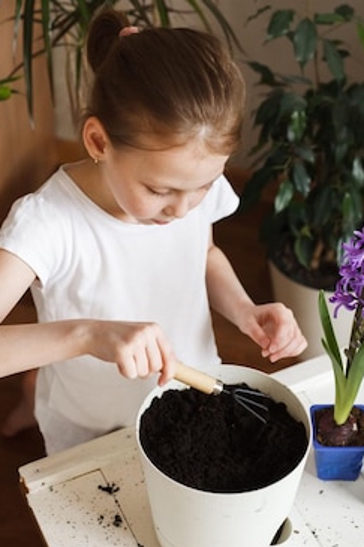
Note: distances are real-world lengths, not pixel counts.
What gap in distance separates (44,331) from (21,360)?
1.5 inches

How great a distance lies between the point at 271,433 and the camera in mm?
1015

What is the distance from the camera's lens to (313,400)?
4.07ft

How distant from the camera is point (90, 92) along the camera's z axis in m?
1.18

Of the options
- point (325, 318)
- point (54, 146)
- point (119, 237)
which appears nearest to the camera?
point (325, 318)

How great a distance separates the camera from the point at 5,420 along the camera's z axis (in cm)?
206

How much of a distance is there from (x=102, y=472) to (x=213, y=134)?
1.42ft

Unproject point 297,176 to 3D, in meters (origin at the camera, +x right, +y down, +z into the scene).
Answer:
(0.23, -0.19, 1.85)

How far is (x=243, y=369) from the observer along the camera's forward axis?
1.07m

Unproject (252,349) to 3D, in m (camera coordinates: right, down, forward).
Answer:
(0.17, 0.18, 2.22)

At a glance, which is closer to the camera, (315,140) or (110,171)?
(110,171)

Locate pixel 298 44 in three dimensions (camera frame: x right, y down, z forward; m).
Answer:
(0.23, -0.44, 1.78)

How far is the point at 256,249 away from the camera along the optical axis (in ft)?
8.35

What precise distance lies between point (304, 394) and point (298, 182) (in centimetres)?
69

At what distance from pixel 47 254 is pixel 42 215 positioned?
0.05 meters

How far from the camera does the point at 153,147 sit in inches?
43.2

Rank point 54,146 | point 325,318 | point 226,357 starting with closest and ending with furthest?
point 325,318 → point 226,357 → point 54,146

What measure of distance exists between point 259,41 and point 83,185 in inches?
48.6

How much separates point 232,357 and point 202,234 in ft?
2.70

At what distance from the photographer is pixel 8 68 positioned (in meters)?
2.18

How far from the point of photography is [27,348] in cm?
103

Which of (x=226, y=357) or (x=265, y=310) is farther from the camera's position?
(x=226, y=357)
